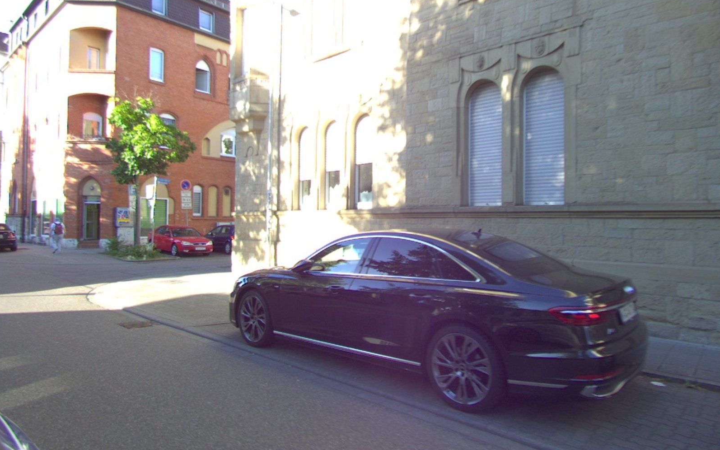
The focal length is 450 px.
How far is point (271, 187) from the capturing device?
11.7 m

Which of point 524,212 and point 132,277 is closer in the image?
point 524,212

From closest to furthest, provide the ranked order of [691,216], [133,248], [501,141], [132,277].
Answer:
[691,216] < [501,141] < [132,277] < [133,248]

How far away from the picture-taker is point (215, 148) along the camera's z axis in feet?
95.7

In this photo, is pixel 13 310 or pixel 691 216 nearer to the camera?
pixel 691 216

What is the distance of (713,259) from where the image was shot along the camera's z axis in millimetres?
5358

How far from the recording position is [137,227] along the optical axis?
69.8 feet

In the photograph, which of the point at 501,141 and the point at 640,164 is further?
the point at 501,141

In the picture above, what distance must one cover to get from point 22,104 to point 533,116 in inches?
1397

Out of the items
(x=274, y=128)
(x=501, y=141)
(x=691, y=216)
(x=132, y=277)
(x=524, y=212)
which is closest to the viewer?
(x=691, y=216)

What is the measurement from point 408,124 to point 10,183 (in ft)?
118

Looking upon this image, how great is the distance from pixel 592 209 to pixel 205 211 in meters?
25.9

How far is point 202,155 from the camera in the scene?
28555 millimetres

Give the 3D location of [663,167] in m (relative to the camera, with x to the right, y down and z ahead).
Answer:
(3.95, -0.73, 5.74)

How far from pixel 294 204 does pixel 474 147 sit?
528cm

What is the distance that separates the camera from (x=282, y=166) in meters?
11.7

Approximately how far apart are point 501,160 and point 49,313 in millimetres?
8366

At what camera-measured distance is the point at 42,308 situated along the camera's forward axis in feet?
28.4

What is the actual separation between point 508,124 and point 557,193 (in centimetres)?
133

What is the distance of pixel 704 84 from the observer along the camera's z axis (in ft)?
17.7

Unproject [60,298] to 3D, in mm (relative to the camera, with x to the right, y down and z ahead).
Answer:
(-6430, 1531, 9907)

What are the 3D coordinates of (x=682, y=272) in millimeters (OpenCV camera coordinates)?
(4017, 580, 5514)

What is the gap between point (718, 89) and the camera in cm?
532
